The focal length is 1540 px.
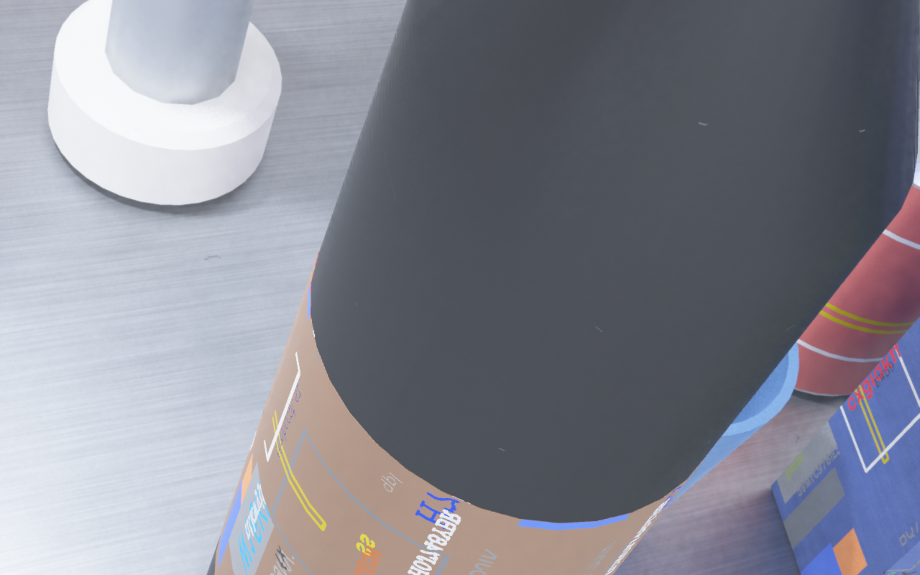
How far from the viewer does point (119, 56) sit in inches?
18.72

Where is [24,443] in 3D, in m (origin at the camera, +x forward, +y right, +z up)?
(0.436, -0.124, -0.044)

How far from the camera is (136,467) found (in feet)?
1.449

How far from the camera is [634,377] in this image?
247 millimetres

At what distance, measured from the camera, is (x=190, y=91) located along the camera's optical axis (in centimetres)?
47.9

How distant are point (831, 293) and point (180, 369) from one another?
26.1 cm

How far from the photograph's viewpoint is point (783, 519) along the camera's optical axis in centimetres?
49.5

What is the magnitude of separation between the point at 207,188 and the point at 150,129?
32 mm

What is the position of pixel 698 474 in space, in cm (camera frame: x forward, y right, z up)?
(42.2, 6.6, -5.1)

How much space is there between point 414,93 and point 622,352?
2.05 inches

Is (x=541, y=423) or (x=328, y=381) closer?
(x=541, y=423)

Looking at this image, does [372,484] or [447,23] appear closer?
[447,23]

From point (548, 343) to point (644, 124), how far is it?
43mm

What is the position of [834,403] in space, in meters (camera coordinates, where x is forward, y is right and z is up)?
(0.534, 0.130, -0.040)

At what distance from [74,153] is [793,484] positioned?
0.829 ft

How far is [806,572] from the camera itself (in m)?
0.482

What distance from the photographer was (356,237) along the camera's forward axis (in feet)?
0.879

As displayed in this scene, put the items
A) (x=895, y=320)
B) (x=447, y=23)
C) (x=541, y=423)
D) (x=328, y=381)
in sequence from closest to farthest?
(x=447, y=23), (x=541, y=423), (x=328, y=381), (x=895, y=320)

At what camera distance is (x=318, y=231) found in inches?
20.23

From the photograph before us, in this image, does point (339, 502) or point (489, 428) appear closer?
point (489, 428)

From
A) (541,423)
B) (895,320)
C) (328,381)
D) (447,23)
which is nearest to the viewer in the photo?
(447,23)

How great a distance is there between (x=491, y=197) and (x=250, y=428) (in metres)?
0.247

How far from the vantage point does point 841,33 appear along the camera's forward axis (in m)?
0.214
